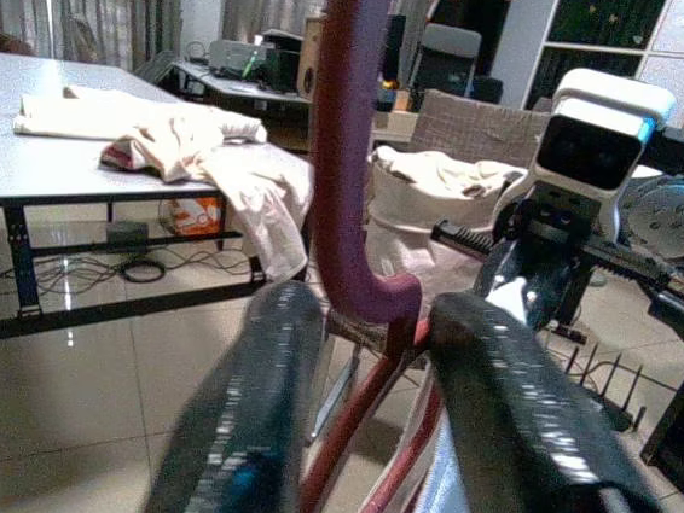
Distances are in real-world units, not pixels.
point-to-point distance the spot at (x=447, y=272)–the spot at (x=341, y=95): 98 centimeters
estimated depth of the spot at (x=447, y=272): 102 centimeters
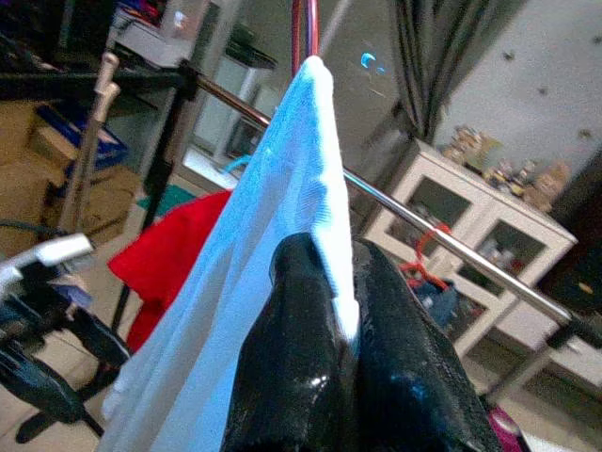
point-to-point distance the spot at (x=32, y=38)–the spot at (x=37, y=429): 96 centimeters
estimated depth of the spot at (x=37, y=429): 90 centimeters
